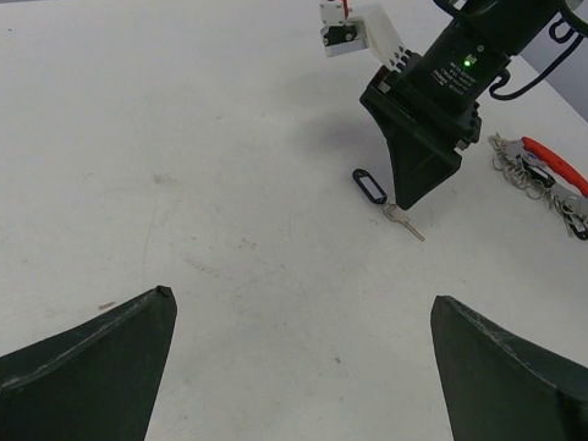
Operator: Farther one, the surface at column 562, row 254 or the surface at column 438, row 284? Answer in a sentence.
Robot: The farther one is the surface at column 562, row 254.
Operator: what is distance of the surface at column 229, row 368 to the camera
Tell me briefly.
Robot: About 362 mm.
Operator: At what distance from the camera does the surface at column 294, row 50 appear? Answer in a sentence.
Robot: I'd say 602 mm.
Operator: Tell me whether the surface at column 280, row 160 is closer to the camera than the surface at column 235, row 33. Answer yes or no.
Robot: yes
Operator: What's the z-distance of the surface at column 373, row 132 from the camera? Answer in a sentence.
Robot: The surface at column 373, row 132 sits about 558 mm away.
